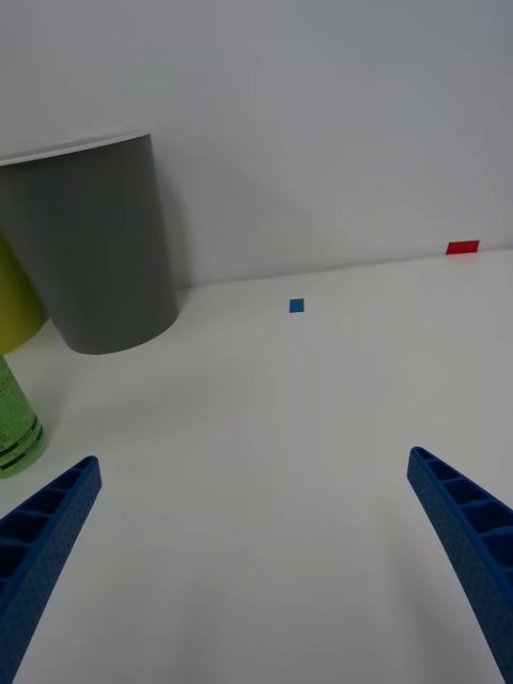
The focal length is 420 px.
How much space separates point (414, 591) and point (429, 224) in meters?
0.504

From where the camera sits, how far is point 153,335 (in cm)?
53.3

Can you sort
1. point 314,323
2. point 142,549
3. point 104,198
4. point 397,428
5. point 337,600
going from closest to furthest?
point 337,600
point 142,549
point 397,428
point 104,198
point 314,323

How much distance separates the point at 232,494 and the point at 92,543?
4.05 inches

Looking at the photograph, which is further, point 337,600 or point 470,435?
point 470,435

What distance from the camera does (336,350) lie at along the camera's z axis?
45.3 cm

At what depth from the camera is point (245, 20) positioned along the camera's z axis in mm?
475

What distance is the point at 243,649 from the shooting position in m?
0.222

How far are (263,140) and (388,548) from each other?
1.610ft

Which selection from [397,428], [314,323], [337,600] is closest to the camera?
[337,600]

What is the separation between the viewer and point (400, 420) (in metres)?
0.349

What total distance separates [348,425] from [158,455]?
16.2 cm

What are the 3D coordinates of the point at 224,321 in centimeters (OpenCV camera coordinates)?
(-3.5, -3.1, 54.8)

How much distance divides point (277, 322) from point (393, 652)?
367 mm

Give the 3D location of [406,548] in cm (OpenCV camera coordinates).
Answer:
(9.5, 12.5, 25.5)

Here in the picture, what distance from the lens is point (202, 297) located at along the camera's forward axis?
0.619 meters

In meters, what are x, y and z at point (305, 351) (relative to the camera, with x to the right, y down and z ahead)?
(0.058, 0.006, 0.460)

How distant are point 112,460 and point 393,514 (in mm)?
229

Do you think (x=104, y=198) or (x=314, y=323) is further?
(x=314, y=323)

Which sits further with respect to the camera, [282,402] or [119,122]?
[119,122]

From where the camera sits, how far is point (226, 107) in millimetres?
524

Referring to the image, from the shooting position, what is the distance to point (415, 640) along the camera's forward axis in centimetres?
21.3

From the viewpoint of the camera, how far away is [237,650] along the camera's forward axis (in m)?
0.222
